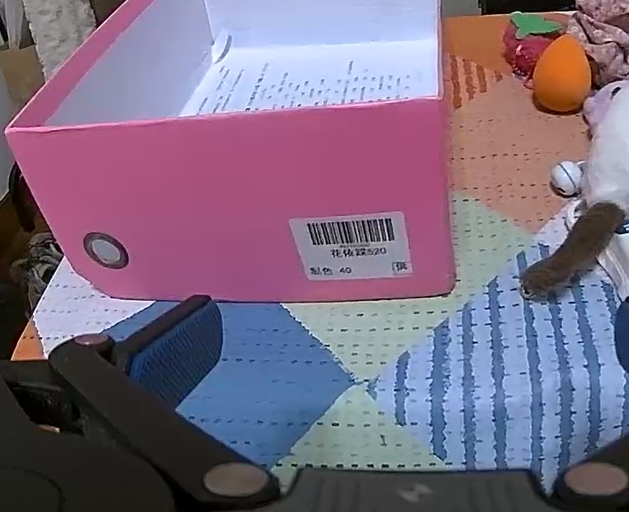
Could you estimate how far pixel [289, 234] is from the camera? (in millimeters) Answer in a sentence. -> It's about 273 mm away.
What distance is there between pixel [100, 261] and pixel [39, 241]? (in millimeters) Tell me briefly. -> Roughly 1223 mm.
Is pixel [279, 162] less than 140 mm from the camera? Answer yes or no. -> No.
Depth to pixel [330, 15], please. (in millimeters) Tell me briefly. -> Looks like 483 mm.
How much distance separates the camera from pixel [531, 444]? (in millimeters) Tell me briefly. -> About 238 mm.
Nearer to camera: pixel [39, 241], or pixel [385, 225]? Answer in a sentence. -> Pixel [385, 225] is in front.
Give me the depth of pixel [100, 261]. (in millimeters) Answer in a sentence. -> It's roughly 312 mm from the lens.
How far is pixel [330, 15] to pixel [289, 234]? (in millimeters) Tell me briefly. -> approx 283 mm
